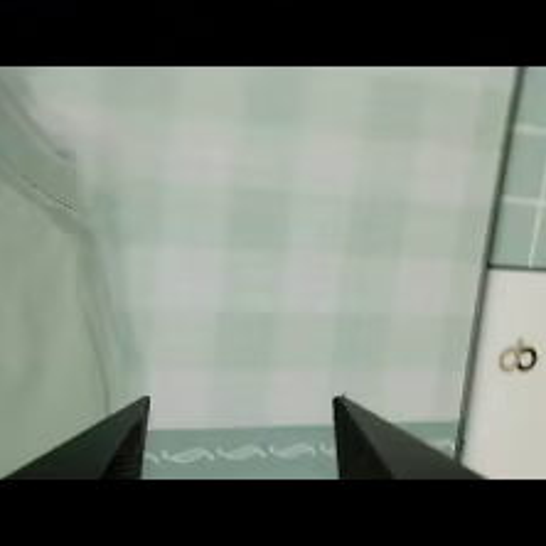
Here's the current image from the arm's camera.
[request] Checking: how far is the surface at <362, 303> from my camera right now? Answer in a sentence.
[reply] The range from the camera to the surface at <362, 303> is 39 centimetres.
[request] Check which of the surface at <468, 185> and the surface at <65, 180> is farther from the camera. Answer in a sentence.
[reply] Between the surface at <468, 185> and the surface at <65, 180>, the more distant from the lens is the surface at <468, 185>.
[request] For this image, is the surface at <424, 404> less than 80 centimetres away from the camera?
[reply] yes
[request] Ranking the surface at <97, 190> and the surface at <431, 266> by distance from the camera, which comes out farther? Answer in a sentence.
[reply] Seen from the camera, of the surface at <97, 190> and the surface at <431, 266> the further one is the surface at <431, 266>.
